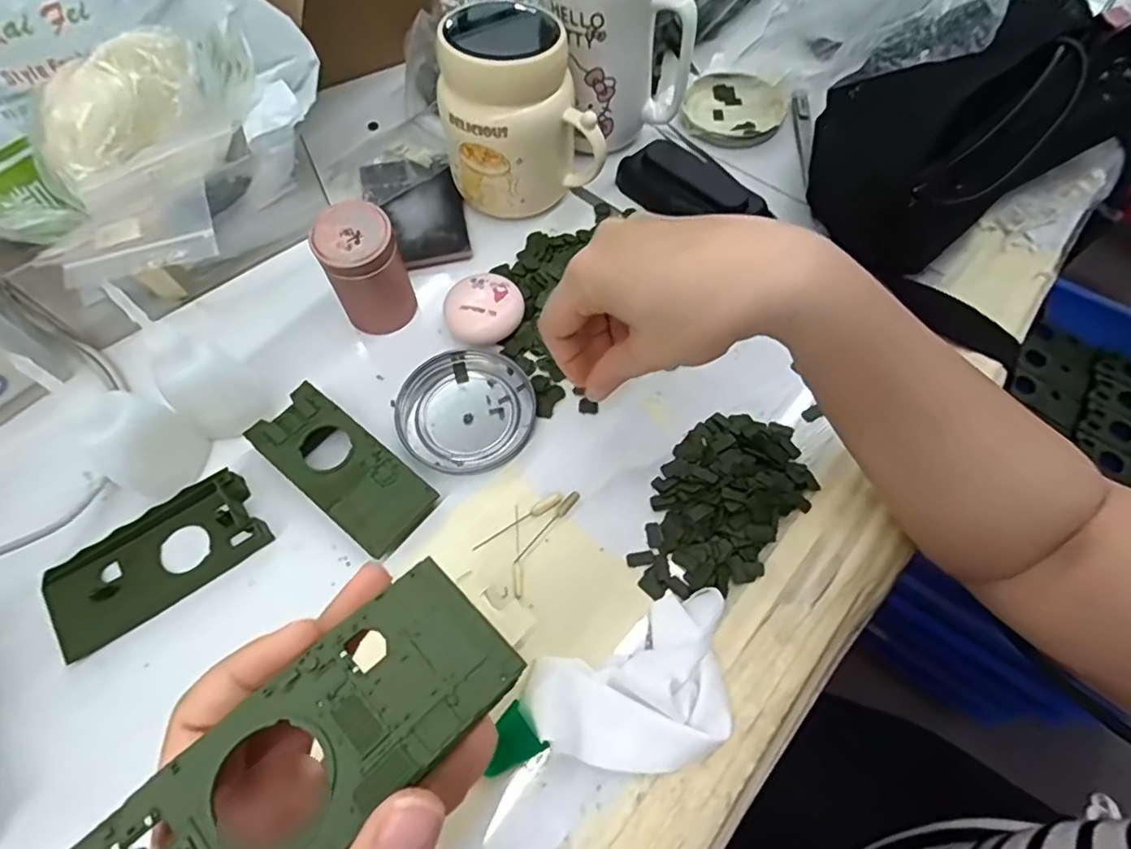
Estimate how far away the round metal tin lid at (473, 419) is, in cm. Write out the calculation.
Opposite edges: (393, 412), (536, 411)
Actual size ≈ 8.4 cm
Size in pixels = √((536 − 393)² + (412 − 411)²) = 143 px
Focal length ≈ 590 px
Distance from the camera = focal length × actual size / size in pixels = 590 × 8.4 / 143 = 34.7 cm
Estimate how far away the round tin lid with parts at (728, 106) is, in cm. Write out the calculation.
Opposite edges: (680, 111), (787, 111)
Actual size ≈ 8.4 cm
Size in pixels = 787 − 680 = 107 px
Distance from the camera = focal length × actual size / size in pixels = 590 × 8.4 / 107 = 46.3 cm
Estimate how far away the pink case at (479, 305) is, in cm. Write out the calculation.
Opposite edges: (443, 309), (524, 309)
Actual size ≈ 5.1 cm
Size in pixels = 524 − 443 = 81 px
Distance from the camera = focal length × actual size / size in pixels = 590 × 5.1 / 81 = 37.1 cm
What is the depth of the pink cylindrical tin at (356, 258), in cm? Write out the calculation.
Opposite edges: (335, 204), (398, 330)
Actual size ≈ 8.4 cm
Size in pixels = √((398 − 335)² + (330 − 204)²) = 141 px
Distance from the camera = focal length × actual size / size in pixels = 590 × 8.4 / 141 = 35.1 cm
